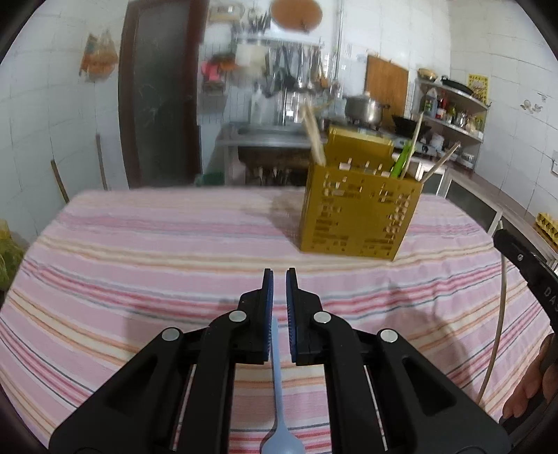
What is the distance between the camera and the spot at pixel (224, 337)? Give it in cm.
The z-distance from the camera to the spot at pixel (224, 337) is 6.6 centimeters.
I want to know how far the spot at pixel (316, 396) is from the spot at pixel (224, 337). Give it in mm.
As the crow flies, the spot at pixel (316, 396) to the spot at pixel (224, 337) is 142 millimeters.
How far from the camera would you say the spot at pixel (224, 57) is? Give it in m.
In camera coordinates, the spot at pixel (224, 57) has a depth of 1.027 meters.
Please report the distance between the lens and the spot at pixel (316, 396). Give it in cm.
Measured from the camera, the spot at pixel (316, 396) is 13.9 centimeters away.
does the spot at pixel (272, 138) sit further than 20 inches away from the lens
yes
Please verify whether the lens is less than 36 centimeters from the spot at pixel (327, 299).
yes
